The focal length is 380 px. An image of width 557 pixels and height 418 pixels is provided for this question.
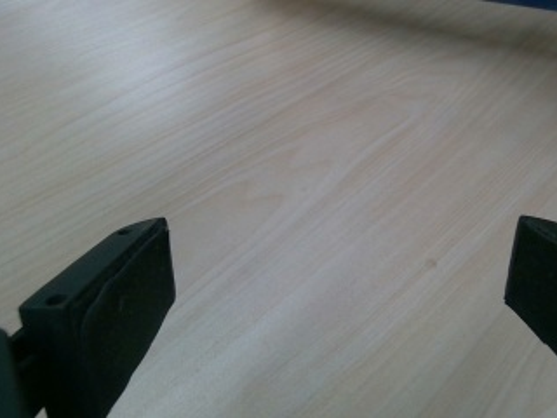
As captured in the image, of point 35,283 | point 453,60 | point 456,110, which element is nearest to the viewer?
point 35,283

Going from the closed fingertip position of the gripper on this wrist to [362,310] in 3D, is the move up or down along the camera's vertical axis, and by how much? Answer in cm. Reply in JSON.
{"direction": "down", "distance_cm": 4.5}

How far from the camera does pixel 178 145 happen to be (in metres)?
0.244

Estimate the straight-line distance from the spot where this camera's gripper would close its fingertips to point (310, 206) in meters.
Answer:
0.111

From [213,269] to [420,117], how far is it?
0.575 feet

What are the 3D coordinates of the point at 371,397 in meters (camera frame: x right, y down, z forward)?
(0.043, 0.087, 0.171)

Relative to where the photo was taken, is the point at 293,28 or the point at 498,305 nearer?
the point at 498,305

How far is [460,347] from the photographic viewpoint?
0.598ft

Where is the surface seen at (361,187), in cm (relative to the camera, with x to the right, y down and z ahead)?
(5.1, -1.3, 23.0)

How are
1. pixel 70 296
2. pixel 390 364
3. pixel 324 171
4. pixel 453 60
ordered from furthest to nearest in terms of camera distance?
1. pixel 453 60
2. pixel 324 171
3. pixel 390 364
4. pixel 70 296

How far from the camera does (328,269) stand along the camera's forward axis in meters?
0.203

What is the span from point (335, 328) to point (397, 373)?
0.036 meters

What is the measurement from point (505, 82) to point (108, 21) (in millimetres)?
312

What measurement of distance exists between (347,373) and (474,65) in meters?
0.255

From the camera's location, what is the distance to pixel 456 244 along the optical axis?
21.1cm

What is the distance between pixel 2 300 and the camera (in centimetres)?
19.4

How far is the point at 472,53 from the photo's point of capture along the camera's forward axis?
0.298 metres

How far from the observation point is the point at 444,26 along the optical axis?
12.36 inches

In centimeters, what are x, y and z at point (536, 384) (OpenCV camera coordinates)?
(12.5, 8.5, 17.3)

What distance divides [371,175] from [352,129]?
0.126ft

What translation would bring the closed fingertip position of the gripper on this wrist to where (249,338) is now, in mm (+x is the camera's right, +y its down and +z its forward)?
(-31, 56, 73)

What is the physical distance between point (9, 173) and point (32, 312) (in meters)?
0.211

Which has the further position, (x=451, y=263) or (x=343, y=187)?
(x=343, y=187)

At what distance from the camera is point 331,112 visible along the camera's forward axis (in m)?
0.261

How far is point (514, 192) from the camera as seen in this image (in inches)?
9.02

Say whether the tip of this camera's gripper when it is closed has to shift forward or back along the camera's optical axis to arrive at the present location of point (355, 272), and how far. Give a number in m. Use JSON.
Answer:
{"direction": "forward", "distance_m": 0.090}

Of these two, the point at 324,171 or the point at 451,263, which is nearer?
the point at 451,263
